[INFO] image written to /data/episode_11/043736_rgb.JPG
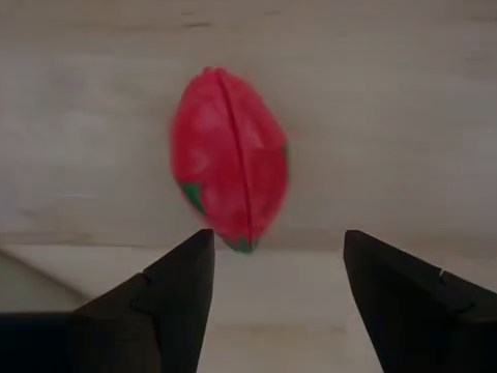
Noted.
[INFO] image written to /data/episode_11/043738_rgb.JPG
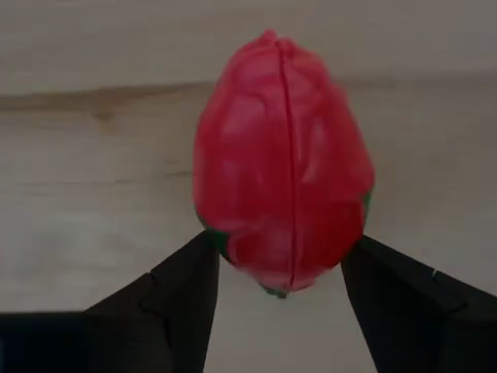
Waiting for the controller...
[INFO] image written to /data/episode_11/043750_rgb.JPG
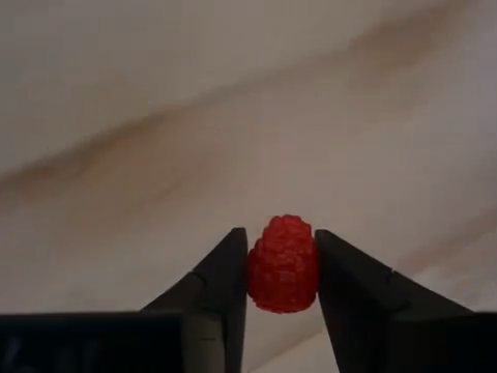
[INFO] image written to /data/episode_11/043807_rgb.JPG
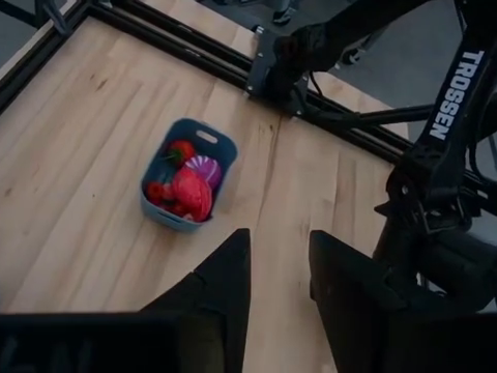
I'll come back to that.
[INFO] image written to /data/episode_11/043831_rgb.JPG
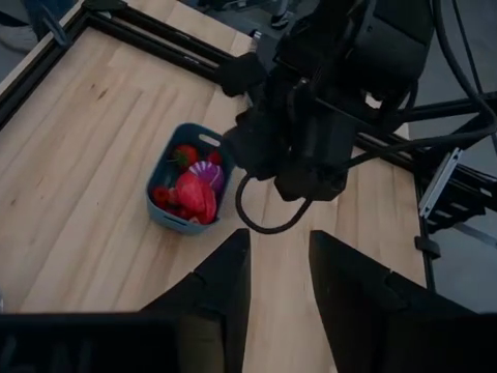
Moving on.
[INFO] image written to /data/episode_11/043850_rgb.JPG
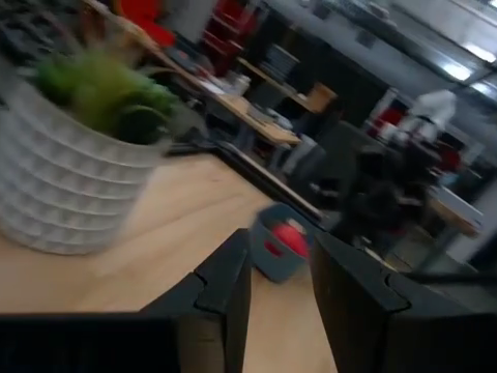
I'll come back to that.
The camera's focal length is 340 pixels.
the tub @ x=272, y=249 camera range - 18.1 inches
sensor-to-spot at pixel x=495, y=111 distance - 163.8 inches
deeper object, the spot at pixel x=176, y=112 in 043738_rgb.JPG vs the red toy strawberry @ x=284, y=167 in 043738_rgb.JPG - the spot at pixel x=176, y=112 in 043738_rgb.JPG
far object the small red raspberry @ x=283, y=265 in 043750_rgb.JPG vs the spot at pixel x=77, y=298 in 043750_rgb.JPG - the spot at pixel x=77, y=298 in 043750_rgb.JPG
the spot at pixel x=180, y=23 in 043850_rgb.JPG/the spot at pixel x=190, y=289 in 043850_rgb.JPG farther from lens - the spot at pixel x=180, y=23 in 043850_rgb.JPG
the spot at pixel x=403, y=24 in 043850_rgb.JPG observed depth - 162.8 inches
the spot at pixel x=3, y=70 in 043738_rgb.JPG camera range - 4.7 inches
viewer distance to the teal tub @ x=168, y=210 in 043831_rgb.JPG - 17.9 inches
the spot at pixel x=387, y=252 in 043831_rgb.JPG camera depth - 24.1 inches
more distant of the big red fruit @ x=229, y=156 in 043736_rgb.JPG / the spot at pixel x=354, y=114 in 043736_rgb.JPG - the spot at pixel x=354, y=114 in 043736_rgb.JPG
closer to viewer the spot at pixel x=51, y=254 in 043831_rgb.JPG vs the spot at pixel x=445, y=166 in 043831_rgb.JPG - the spot at pixel x=51, y=254 in 043831_rgb.JPG
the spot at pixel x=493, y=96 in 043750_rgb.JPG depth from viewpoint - 7.6 inches
